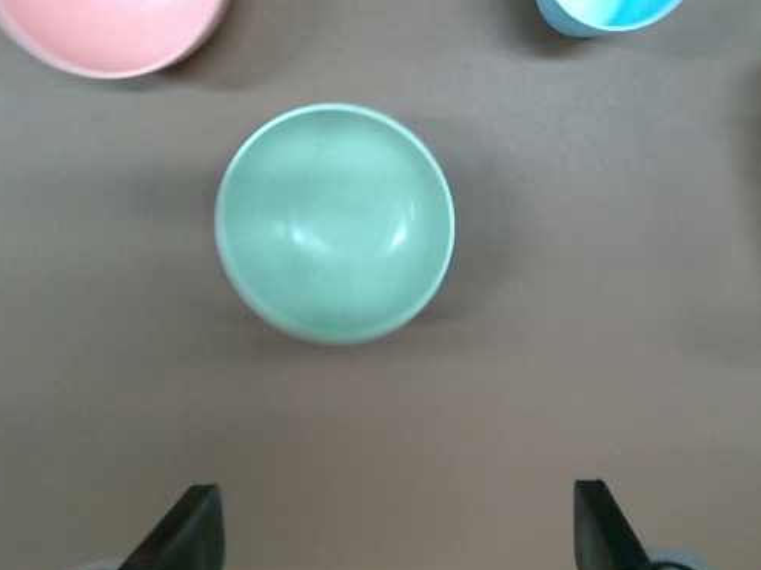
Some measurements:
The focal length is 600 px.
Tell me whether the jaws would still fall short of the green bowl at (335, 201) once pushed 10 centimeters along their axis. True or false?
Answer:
True.
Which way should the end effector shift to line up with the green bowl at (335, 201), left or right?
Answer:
Left.
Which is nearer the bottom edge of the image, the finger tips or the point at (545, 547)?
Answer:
The point at (545, 547).
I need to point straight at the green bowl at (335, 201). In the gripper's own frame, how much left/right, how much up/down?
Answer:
Left 5.5 centimeters, up 7.9 centimeters.
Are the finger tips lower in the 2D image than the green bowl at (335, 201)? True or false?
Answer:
True.
